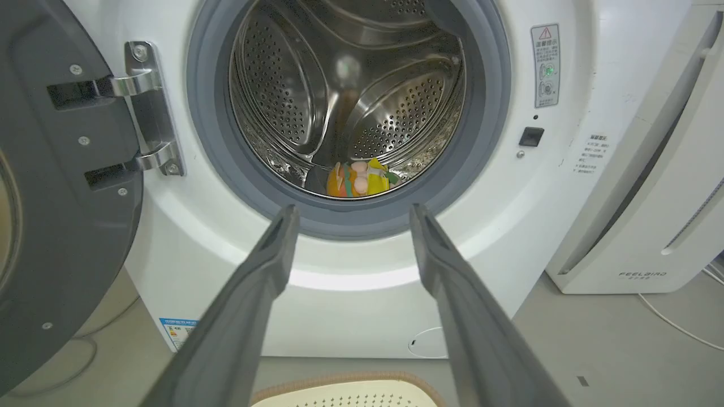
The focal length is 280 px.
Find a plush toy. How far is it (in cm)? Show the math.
Location: (360, 178)
Endpoints: (327, 181), (395, 174)
Span in pixels = sqrt((395 - 327)^2 + (181 - 174)^2) = 68 px
Real span ≈ 14.3 cm
Distance = focal length * real span / span in pixels = 280 * 14.3 / 68 = 58.9 cm
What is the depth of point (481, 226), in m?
0.383
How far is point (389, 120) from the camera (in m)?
0.678
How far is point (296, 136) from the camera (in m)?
0.685
